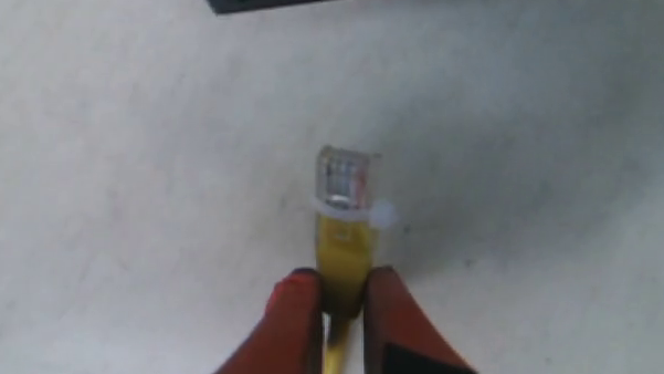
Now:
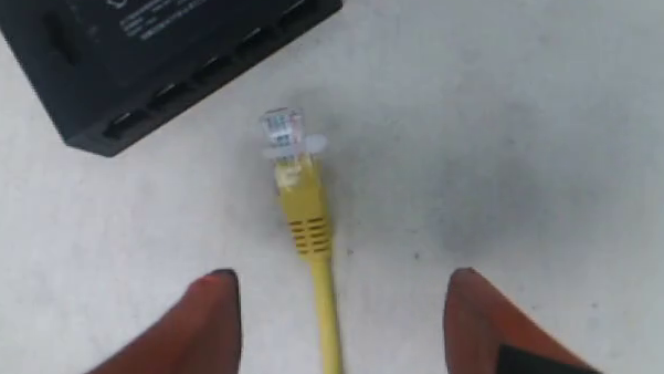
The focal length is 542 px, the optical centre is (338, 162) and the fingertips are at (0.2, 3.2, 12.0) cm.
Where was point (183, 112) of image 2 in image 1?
[316, 2]
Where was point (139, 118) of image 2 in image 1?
out of view
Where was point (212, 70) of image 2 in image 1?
out of view
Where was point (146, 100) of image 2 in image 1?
out of view
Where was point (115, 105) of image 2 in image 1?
out of view
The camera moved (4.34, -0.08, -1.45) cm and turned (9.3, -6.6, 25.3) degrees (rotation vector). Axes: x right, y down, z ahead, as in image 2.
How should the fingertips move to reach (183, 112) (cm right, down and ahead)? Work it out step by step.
In image 1: (316, 2)
Lens distortion: small
Without the rotation = (316, 2) rotated by (-9.3, 6.6, -25.3) degrees = (331, 102)
Parallax in x = 331 − 183 = 148 px
Pixels from centre = 331 − 338 = -7 px
Depth = (focal length × move right − pixels from centre × move ahead) / parallax = (542 × 4.34 − (-7) × (-1.45)) / 148 = (2352.28 − 10.15) / 148 = 2342.13 / 148 = 15.8 cm
Right of the camera = (x − centre x) × depth / focal length = (183 − 338) × 15.8 / 542 = -4.5 cm
Down from the camera = (y − centre y) × depth / focal length = (112 − 162) × 15.8 / 542 = -1.5 cm
From the fingertips = (right, down, depth) − fingertips = (-4.5, -1.5, 15.8) − (0.2, 3.2, 12.0) = (-4.7, -4.7, 3.8) cm
If I closed now, would that point be between the fingertips? no
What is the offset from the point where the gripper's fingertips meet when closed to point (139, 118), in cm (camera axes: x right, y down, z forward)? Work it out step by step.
In image 1: out of view, so can't triangulate
Depth by eye ≈ 15.1 cm
Right of the camera = (x − centre x) × depth / focal length = (139 − 338) × 15.1 / 542 = -5.5 cm
Down from the camera = (y − centre y) × depth / focal length = (118 − 162) × 15.1 / 542 = -1.2 cm
From the fingertips = (right, down, depth) − fingertips = (-5.5, -1.2, 15.1) − (0.2, 3.2, 12.0) = (-5.7, -4.4, 3.1) cm
If I closed now, would that point be between the fingertips? no
